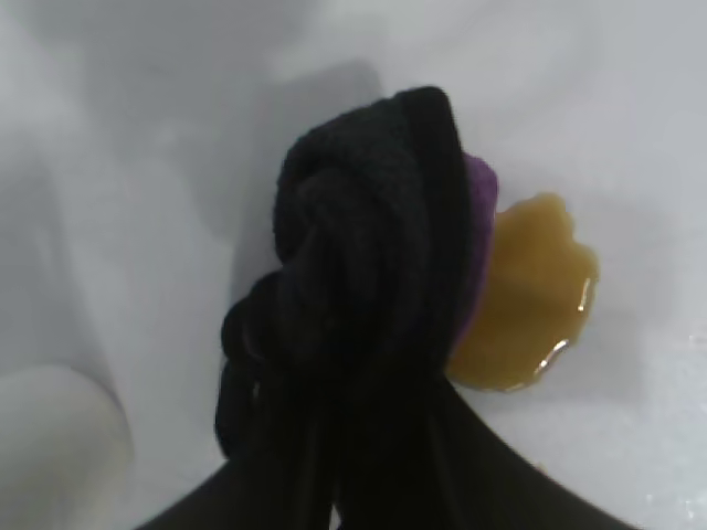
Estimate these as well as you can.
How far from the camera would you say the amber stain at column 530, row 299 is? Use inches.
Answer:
4.8 in
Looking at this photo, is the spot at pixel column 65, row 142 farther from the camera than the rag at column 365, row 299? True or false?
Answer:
true
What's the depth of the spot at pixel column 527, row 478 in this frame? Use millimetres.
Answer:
74 mm
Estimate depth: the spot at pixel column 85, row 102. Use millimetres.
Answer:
138 mm
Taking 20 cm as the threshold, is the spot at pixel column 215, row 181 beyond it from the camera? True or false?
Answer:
false
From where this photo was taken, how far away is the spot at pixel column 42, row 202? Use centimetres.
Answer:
14.0 cm
